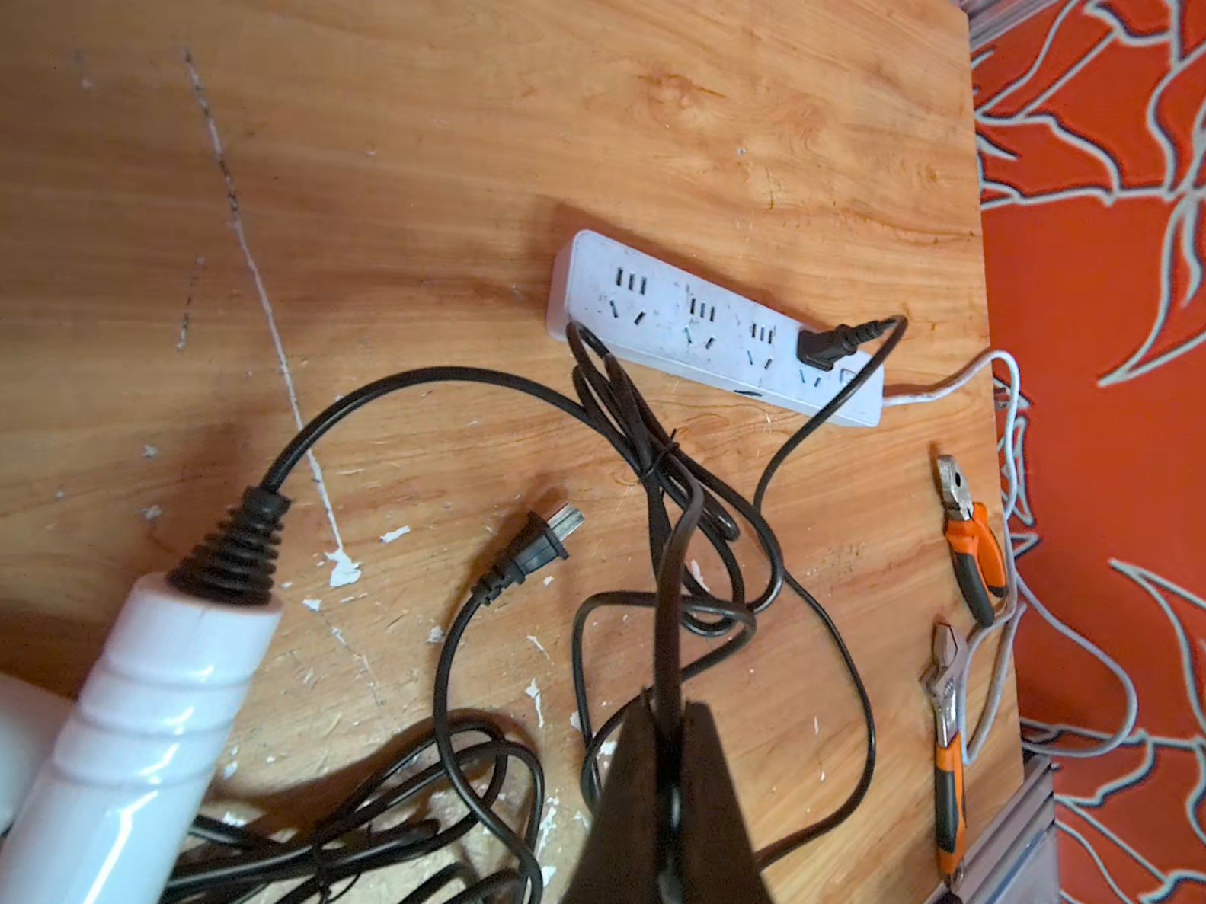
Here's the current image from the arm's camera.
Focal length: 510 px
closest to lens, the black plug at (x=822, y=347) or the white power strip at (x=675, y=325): white power strip
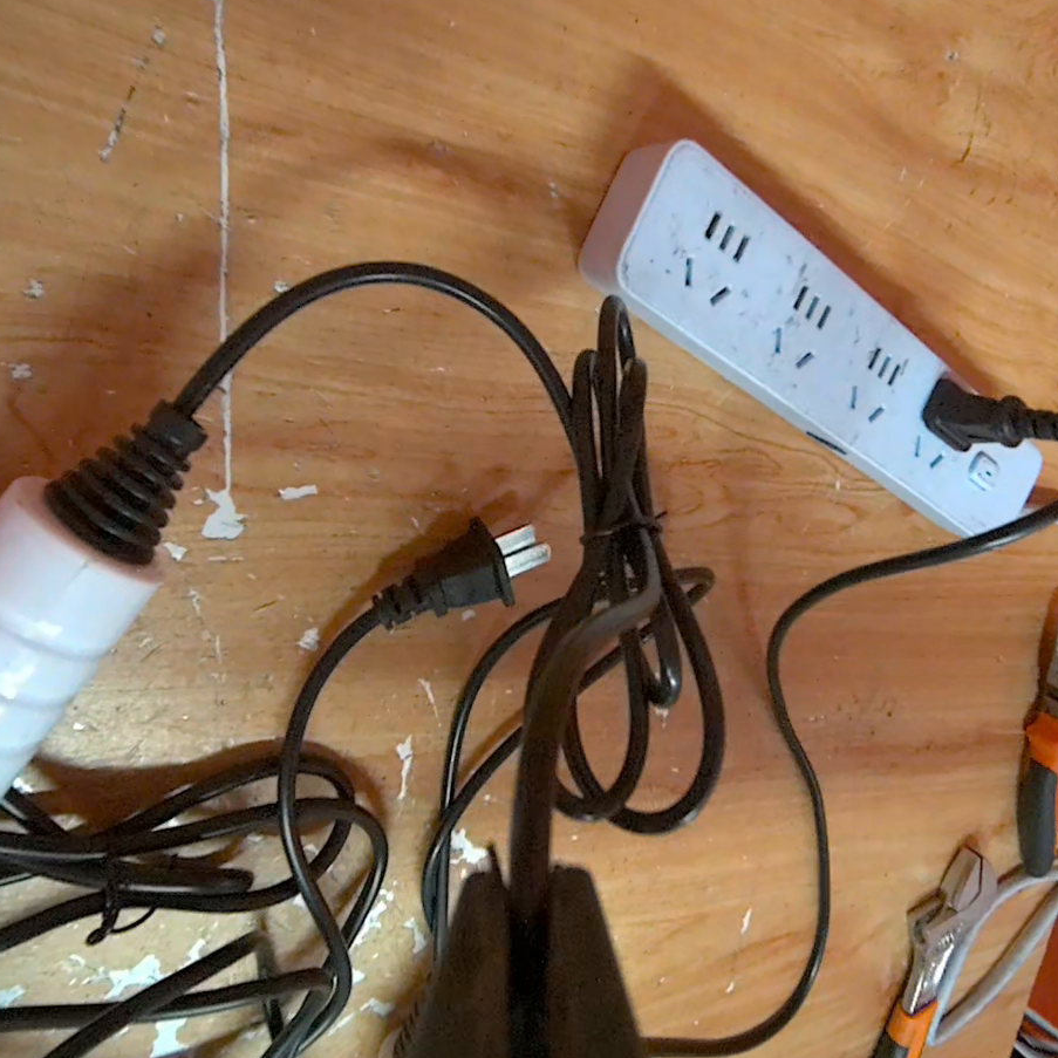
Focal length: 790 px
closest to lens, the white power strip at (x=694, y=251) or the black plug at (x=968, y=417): white power strip
